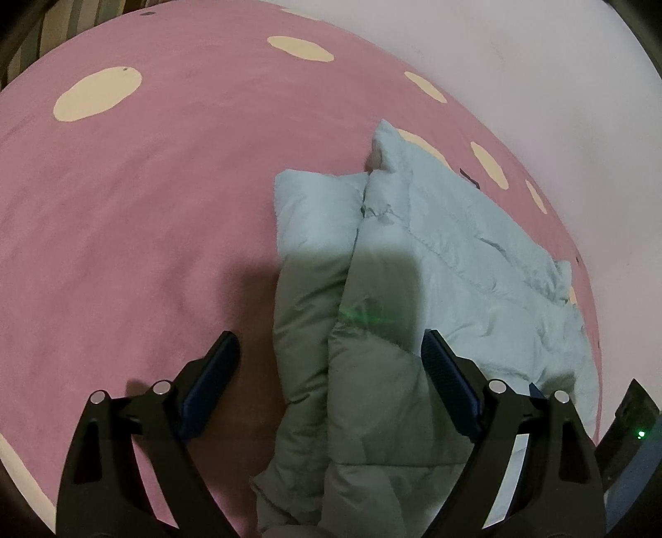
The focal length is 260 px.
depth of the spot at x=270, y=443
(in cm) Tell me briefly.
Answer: Somewhere near 9.2cm.
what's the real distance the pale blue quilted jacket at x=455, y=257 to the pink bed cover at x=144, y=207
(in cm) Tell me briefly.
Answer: 20.8cm or so.
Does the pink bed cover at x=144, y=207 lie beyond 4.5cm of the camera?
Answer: yes
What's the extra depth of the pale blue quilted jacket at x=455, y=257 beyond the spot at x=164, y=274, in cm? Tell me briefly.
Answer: It's 8.0cm deeper.
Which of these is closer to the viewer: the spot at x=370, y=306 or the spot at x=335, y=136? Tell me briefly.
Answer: The spot at x=370, y=306.
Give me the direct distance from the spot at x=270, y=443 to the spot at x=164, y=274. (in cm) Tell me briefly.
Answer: About 9.0cm.
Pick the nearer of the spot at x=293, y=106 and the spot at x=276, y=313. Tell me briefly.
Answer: The spot at x=276, y=313 is closer to the camera.
